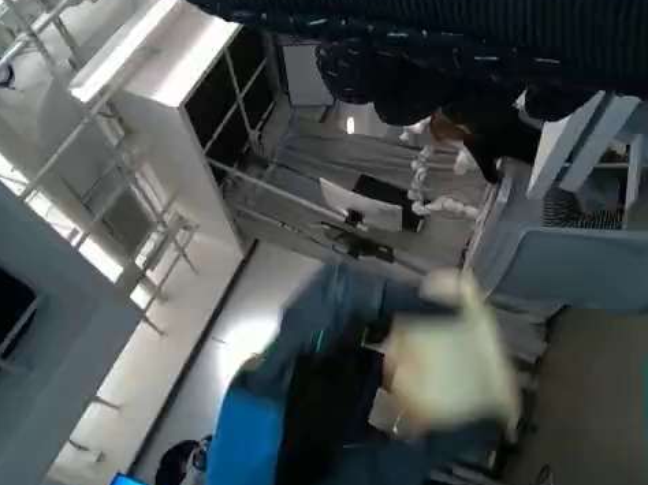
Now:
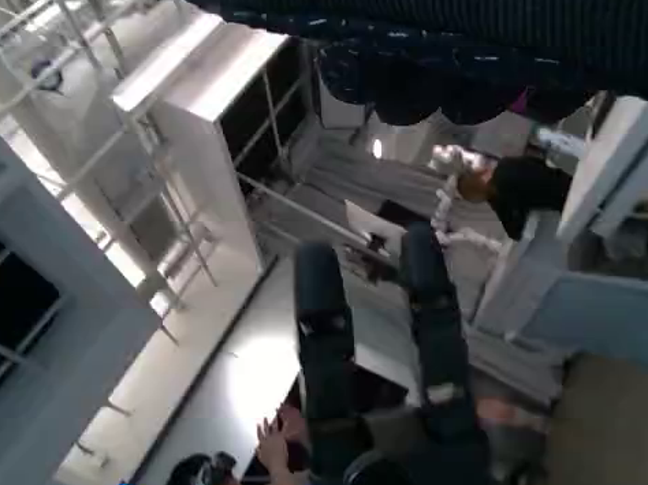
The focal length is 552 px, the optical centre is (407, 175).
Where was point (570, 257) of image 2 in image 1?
[545, 214]
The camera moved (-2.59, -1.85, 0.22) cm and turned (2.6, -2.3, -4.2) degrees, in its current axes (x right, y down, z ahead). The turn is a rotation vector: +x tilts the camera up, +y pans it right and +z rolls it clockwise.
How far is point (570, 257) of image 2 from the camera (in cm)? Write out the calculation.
Match in image 1: (545, 214)
Lens distortion: small
Corrected for the turn = (545, 214) rotated by (-2.6, 2.3, 4.2) degrees = (565, 251)
Shift in y = 251 - 257 = -6 px, too small to triangulate
Depth by eye: about 275.1 cm
